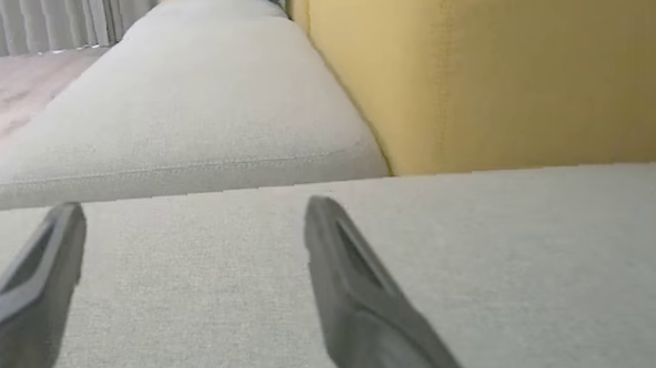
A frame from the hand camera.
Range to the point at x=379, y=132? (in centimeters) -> 77.3
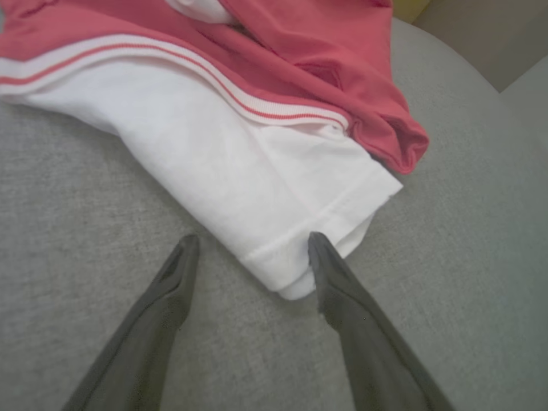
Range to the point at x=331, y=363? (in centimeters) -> 11.2
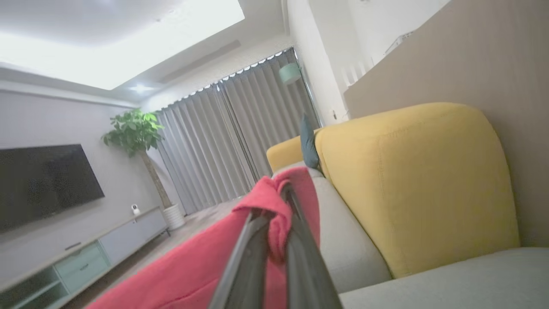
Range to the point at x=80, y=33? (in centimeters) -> 209.5
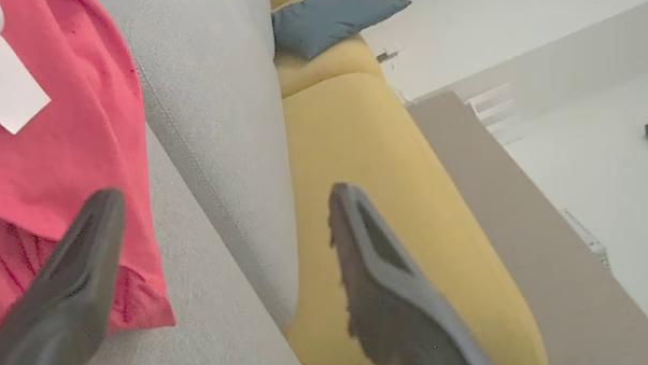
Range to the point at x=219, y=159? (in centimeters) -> 71.0
